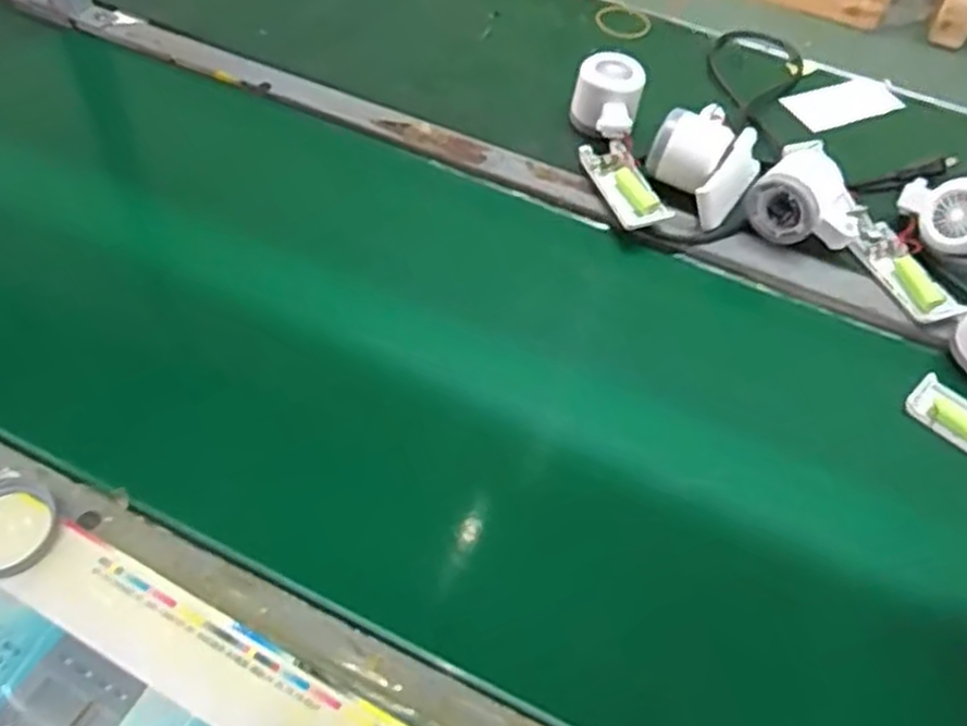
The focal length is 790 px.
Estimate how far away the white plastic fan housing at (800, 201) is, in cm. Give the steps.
Edge pixels: (743, 201), (855, 202)
Actual size ≈ 9.3 cm
Size in the image = √((855 - 743)² + (202 - 201)²) = 112 px
Depth = focal length · actual size / size in the image = 790 · 9.3 / 112 = 65.6 cm
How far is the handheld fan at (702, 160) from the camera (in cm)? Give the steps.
Edge pixels: (757, 133), (698, 214)
Actual size ≈ 8.6 cm
Size in the image = √((757 - 698)² + (214 - 133)²) = 100 px
Depth = focal length · actual size / size in the image = 790 · 8.6 / 100 = 67.9 cm
